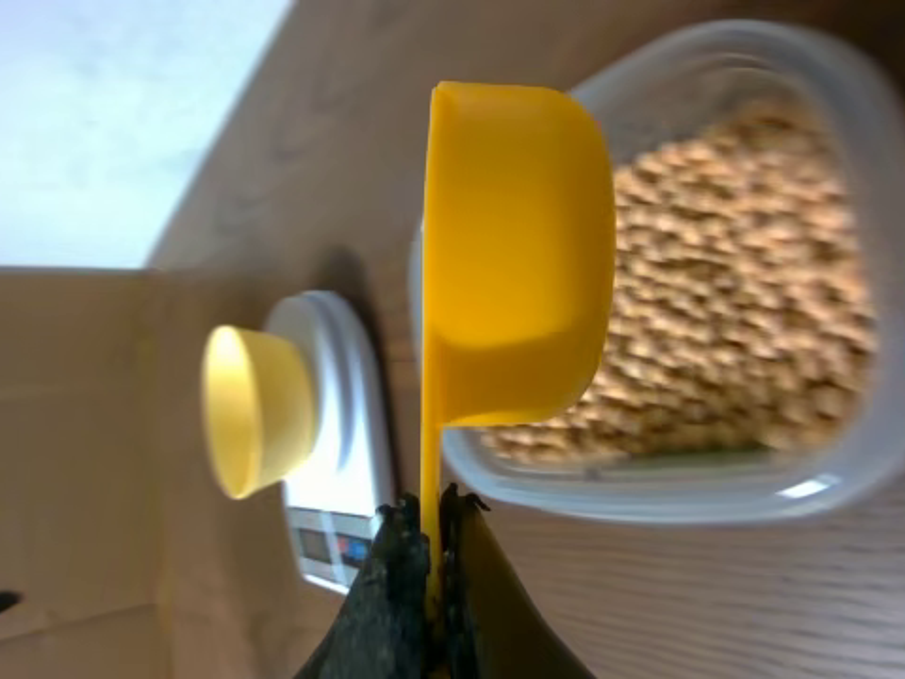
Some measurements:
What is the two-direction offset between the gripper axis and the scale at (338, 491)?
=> 2.1 in to the left and 7.9 in down
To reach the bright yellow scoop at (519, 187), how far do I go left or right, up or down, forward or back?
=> 0.6 in to the right, 2.1 in up and 0.9 in forward
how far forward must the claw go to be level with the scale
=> 10.6 in
